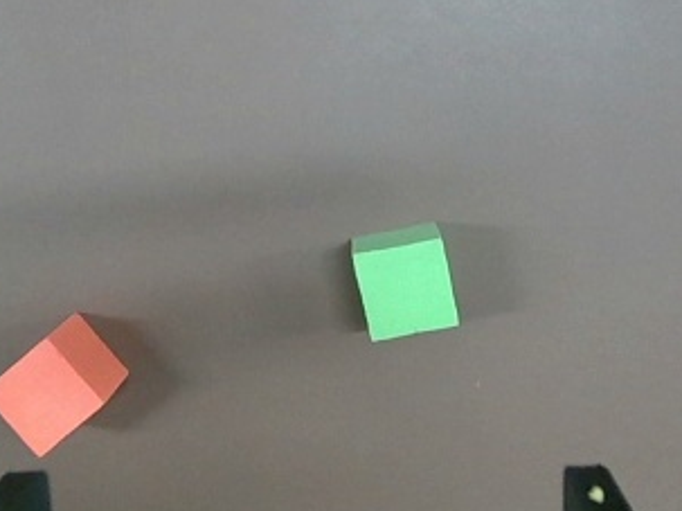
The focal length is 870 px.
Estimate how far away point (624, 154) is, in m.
0.609
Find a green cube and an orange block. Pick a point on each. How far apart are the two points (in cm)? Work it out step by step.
Green cube: pixel (404, 282), depth ≈ 56.4 cm
Orange block: pixel (64, 379), depth ≈ 57.5 cm
Gap across the image ≈ 23.4 cm
Depth gap = 57.5 − 56.4 = 1.1 cm
Straight-line distance = √(gap across the image² + depth gap²) = √(23.4² + 1.1²) = 23.4 cm
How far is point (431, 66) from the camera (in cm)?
60.4
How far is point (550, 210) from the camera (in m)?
0.615
